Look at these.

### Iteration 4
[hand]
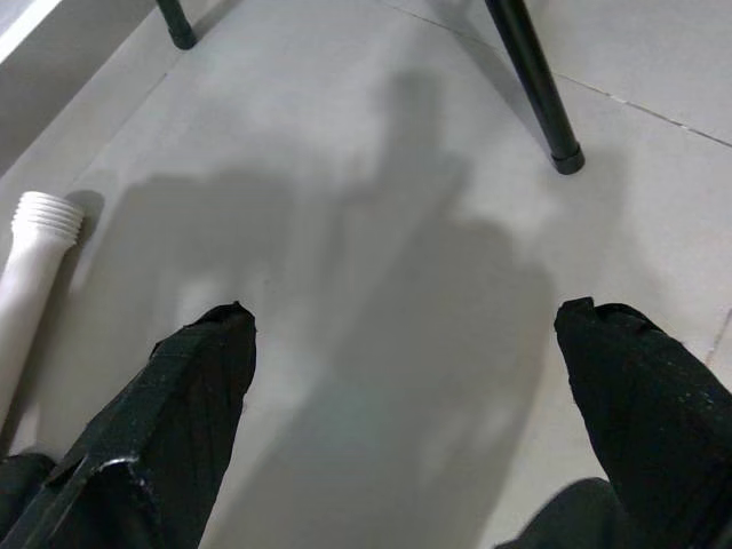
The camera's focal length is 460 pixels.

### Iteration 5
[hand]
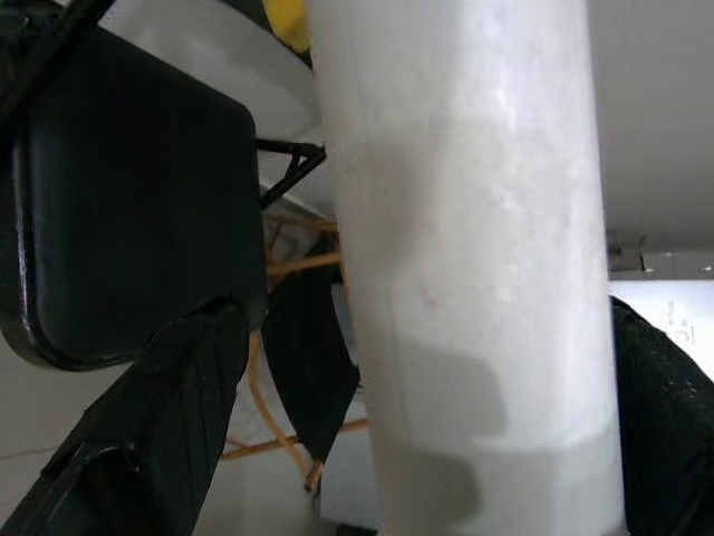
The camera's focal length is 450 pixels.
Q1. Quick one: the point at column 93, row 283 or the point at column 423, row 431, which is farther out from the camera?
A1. the point at column 93, row 283

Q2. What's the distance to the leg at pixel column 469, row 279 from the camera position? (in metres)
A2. about 0.061 m

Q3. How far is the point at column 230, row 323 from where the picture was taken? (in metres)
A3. about 0.093 m

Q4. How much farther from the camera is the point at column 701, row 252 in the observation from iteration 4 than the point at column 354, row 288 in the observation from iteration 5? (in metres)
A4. 0.305 m

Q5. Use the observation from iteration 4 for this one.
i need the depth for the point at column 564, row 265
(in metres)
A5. about 0.393 m

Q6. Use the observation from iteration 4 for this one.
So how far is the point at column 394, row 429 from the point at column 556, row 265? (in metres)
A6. about 0.194 m

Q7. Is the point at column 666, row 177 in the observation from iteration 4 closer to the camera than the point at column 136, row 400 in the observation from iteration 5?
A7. no

